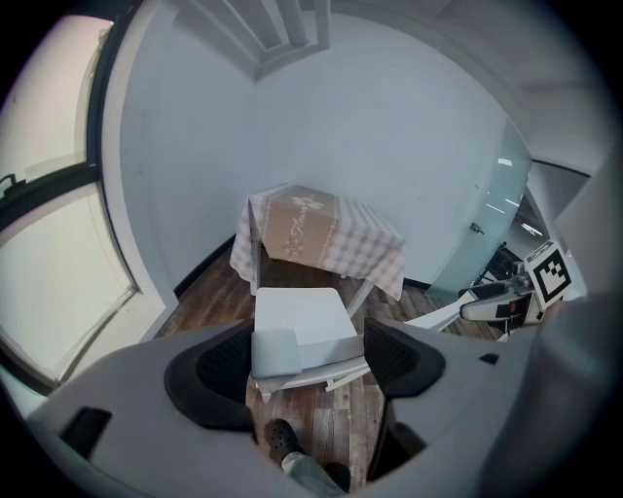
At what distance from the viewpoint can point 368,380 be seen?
2.330 feet

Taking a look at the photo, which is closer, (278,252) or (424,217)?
(278,252)

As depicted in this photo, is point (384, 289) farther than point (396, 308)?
No

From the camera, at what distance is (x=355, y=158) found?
106.9 cm

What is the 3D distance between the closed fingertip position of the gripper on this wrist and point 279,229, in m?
0.62

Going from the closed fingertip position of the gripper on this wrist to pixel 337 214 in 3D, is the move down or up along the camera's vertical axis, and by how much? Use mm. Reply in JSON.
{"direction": "up", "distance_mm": 219}

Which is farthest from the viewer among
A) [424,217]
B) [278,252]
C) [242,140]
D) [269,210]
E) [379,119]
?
[424,217]

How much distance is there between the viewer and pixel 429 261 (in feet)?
4.89

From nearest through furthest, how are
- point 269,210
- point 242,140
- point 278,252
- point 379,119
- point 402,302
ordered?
point 269,210, point 278,252, point 379,119, point 242,140, point 402,302

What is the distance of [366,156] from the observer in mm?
1053

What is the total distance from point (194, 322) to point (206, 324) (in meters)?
0.09

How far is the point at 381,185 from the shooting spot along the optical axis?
45.54 inches

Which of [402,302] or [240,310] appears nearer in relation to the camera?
[240,310]

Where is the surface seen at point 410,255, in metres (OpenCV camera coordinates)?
(1.058, 0.069, 1.470)

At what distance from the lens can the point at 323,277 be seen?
141.5 centimetres

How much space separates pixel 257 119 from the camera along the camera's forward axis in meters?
0.94

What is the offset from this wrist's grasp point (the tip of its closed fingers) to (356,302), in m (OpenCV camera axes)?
(0.273, 0.311, 0.829)

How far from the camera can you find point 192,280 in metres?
0.90

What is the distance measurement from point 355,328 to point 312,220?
2.860ft

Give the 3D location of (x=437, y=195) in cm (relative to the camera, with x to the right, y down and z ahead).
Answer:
(118.2, -51.5, 113.3)

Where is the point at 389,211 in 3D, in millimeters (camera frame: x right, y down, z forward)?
(696, -351, 1262)

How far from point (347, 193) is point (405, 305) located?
127.7 cm

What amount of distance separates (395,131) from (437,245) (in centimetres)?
126.4

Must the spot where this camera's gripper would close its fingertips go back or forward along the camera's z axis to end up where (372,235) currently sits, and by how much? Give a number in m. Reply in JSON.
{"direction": "forward", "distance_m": 0.552}

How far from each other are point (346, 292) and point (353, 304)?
37.7 centimetres

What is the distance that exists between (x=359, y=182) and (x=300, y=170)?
51.4 cm

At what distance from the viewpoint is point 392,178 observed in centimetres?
111.7
